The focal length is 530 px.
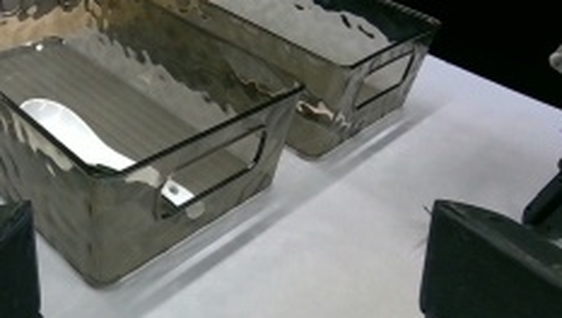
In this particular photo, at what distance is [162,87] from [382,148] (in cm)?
17.7

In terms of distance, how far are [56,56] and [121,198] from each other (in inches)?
10.29

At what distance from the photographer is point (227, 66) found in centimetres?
34.9

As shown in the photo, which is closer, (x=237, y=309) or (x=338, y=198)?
(x=237, y=309)

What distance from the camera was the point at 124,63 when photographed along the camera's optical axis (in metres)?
0.415

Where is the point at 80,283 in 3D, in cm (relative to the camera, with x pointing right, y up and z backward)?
(-10.3, -6.4, -25.4)

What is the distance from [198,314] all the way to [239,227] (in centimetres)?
7.1

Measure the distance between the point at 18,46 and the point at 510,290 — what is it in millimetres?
446

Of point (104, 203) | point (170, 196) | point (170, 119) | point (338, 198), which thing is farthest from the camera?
point (170, 119)

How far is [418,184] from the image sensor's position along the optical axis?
0.400 metres

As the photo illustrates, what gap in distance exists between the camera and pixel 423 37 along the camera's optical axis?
1.446 feet

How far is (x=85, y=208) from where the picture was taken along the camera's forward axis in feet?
0.737

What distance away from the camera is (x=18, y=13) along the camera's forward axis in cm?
41.4

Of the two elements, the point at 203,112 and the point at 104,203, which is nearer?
the point at 104,203

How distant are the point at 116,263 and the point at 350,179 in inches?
7.53

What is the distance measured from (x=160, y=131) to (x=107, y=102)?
2.10 inches

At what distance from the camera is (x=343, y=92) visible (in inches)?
14.34

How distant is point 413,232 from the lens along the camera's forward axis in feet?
1.160

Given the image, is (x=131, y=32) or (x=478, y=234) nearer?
(x=478, y=234)

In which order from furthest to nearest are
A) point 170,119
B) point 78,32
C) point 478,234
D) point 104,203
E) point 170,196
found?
1. point 78,32
2. point 170,119
3. point 170,196
4. point 104,203
5. point 478,234

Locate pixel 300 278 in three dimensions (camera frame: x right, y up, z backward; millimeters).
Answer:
(10, -67, -296)

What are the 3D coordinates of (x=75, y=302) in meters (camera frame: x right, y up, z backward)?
(-0.101, -0.071, -0.244)

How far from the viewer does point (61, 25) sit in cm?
44.4
